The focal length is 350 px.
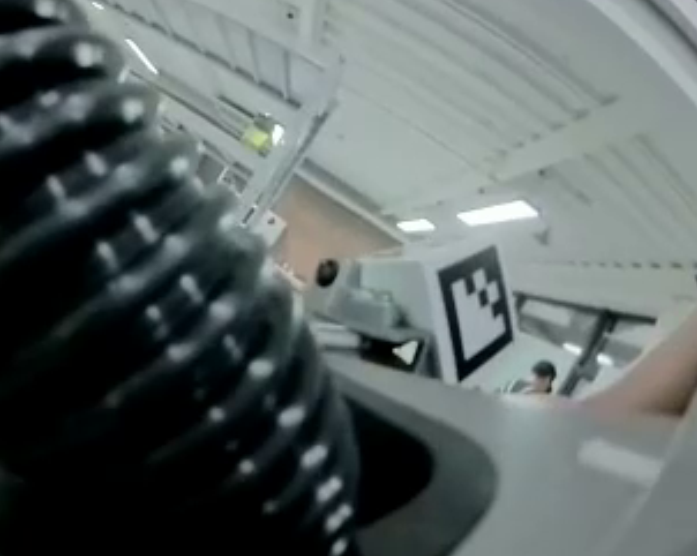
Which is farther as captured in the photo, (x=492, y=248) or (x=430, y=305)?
(x=492, y=248)

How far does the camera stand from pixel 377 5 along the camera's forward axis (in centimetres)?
190.8

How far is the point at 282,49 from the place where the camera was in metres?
1.092

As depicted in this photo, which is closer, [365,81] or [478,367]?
[478,367]

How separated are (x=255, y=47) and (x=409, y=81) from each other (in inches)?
72.54

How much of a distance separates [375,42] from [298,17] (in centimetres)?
75.9

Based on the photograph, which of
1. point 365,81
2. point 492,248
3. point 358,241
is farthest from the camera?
point 358,241

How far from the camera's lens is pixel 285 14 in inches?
96.61

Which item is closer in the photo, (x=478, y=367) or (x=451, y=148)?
(x=478, y=367)

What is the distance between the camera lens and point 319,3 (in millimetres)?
1980

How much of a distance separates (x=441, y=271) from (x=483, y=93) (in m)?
2.701

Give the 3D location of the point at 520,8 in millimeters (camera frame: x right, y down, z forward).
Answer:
(955, -1222, 1413)

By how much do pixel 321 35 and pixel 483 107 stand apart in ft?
4.729

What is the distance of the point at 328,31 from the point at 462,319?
301.3 centimetres

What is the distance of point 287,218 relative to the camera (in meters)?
5.727

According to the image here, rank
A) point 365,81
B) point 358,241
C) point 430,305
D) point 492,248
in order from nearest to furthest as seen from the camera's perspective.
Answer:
1. point 430,305
2. point 492,248
3. point 365,81
4. point 358,241

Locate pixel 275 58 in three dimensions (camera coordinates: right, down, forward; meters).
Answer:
(-0.248, -0.872, 1.194)

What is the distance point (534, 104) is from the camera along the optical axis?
217.0 cm

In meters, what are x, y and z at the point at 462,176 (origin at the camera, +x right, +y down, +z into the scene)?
(1.266, -1.034, 3.778)

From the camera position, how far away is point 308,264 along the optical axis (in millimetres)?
5964

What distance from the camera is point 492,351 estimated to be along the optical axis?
0.606ft

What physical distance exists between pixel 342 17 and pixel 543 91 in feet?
4.917

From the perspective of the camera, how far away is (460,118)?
2.829 metres
